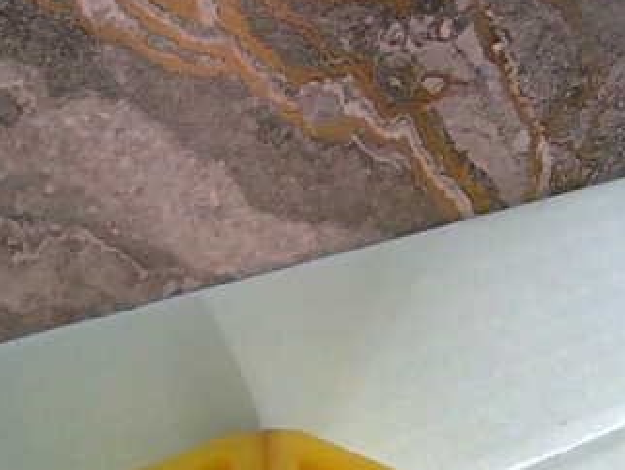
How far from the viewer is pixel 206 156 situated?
88 millimetres

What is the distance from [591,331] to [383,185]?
0.137ft

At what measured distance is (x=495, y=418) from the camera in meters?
0.112

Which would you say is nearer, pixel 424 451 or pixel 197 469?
pixel 197 469

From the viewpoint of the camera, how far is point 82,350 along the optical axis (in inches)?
3.38

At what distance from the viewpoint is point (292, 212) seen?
0.094 metres

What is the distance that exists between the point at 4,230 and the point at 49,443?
0.083ft

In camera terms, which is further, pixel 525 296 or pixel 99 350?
pixel 525 296

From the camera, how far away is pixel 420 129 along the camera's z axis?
0.099m

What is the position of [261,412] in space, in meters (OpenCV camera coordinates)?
(-0.007, 0.022, 0.097)

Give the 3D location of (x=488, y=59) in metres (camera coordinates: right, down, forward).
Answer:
(0.023, -0.023, 0.102)

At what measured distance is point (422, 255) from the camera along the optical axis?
0.337 ft

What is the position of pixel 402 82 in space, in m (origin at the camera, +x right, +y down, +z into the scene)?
(0.011, -0.019, 0.097)

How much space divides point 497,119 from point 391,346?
0.111 ft

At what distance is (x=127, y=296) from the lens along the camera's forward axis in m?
0.087

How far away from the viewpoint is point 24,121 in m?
0.078

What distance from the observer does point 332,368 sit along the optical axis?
0.100 m

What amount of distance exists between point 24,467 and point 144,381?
16mm

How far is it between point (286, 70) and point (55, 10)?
27 millimetres
